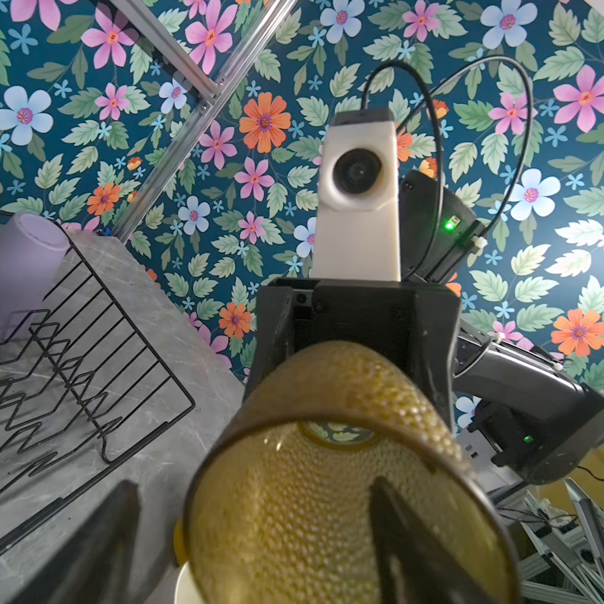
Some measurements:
the lilac tumbler at (17, 272) lateral position vs fingertips:
left by 10 inches
measured depth of the lilac tumbler at (17, 272):
15 inches
